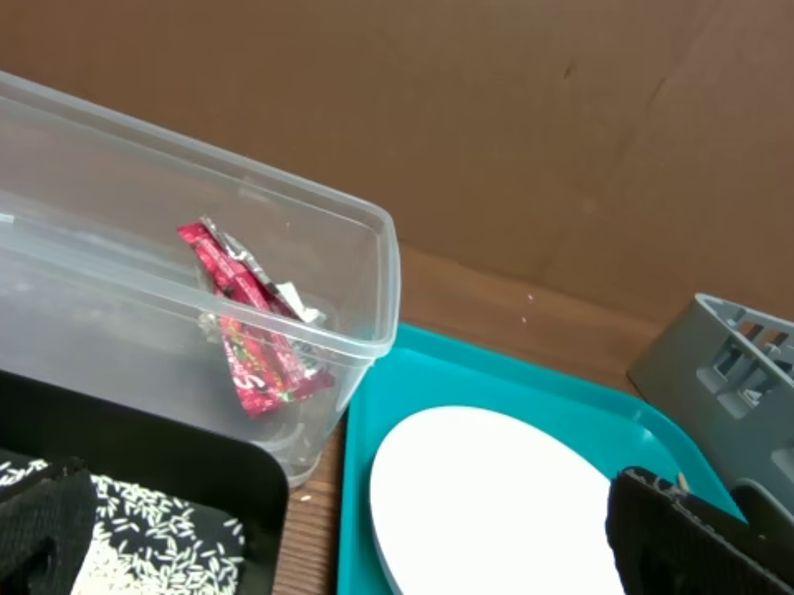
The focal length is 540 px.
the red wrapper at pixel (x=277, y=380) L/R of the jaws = left
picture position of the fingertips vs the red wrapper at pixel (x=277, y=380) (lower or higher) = lower
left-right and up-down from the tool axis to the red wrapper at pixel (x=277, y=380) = left by 3.6 centimetres; down by 7.4 centimetres
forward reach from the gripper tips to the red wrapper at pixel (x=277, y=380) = 14.0 centimetres
